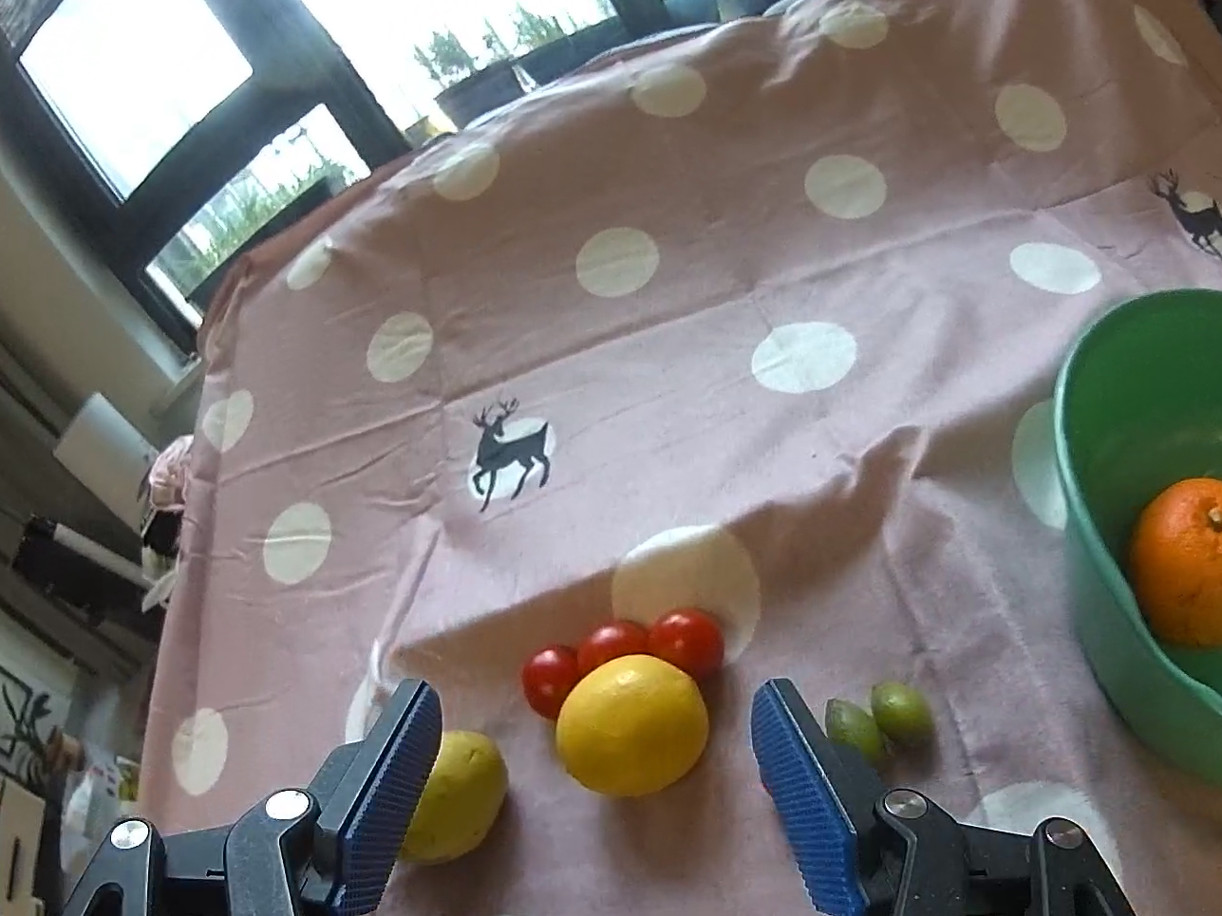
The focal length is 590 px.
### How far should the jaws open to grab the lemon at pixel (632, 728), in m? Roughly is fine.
Approx. 0.05 m.

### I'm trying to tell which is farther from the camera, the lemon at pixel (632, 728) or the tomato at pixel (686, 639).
The tomato.

